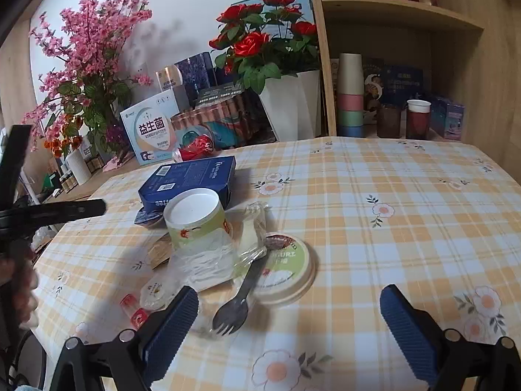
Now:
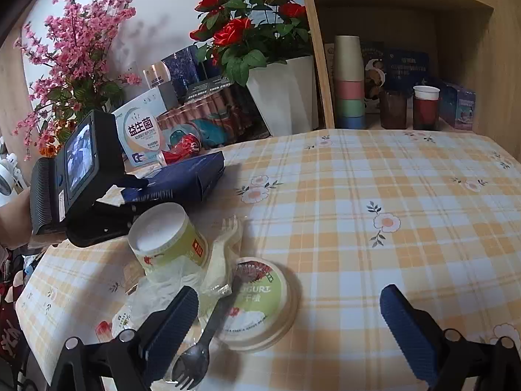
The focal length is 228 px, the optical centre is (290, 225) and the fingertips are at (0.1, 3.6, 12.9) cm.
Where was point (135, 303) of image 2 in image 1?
[168, 273]
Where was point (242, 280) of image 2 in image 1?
[270, 248]
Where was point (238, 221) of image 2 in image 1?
[260, 207]
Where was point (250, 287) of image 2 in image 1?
[278, 253]
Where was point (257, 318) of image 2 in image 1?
[286, 275]
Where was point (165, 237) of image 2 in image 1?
[201, 214]
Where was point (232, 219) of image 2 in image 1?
[254, 205]
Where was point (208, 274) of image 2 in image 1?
[242, 242]
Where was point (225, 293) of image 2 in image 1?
[259, 255]
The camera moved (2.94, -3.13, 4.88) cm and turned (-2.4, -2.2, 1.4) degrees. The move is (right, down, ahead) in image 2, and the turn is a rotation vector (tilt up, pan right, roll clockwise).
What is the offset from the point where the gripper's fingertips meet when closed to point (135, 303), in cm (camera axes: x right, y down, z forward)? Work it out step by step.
Same point in image 1: (168, 273)
Lens distortion: too large to triangulate
Depth by eye ~ 18.4 cm
Right of the camera ~ -15.9 cm
Down from the camera ~ 8.1 cm
From the fingertips = (right, down, depth) - fingertips = (-15.9, 8.1, 18.4) - (0.1, 3.6, 12.9) = (-16.0, 4.5, 5.5) cm
Between the fingers? no
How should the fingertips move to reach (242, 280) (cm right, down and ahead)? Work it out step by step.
Same point in image 1: (270, 248)
Lens distortion: small
Without the rotation = (270, 248) rotated by (2.4, 2.2, -1.4) degrees = (279, 239)
Parallax in y = 239 - 280 = -41 px
Pixels from centre = 239 - 225 = 14 px
Depth = (focal length * move down - pixels from centre * move ahead) / parallax = (228 * (-3.13) - 14 * 4.88) / (-41) = (-713.64 - 68.32) / (-41) = -781.96 / (-41) = 19.1 cm
Right of the camera ~ -4.1 cm
Down from the camera ~ 4.8 cm
From the fingertips = (right, down, depth) - fingertips = (-4.1, 4.8, 19.1) - (0.1, 3.6, 12.9) = (-4.2, 1.2, 6.2) cm
Between the fingers? no
